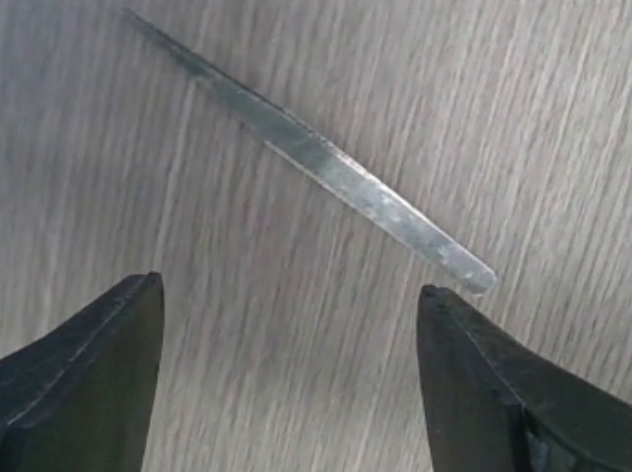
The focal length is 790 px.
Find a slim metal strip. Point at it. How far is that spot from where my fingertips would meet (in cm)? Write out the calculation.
Where the fingertips would meet: at (284, 302), depth ≈ 14.9 cm
Slim metal strip: at (312, 152), depth ≈ 21.1 cm
Ahead = object depth - fingertip depth = 21.1 - 14.9 = 6.2 cm
Right of the fingertips ≈ 0.6 cm
Down from the fingertips ≈ -3.3 cm
Straight-line distance = √(ahead² + right² + down²) = √(6.2² + 0.6² + (-3.3)²) = 7.0 cm
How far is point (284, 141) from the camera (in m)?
0.210
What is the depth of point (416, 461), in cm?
24.0
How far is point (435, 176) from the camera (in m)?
0.214
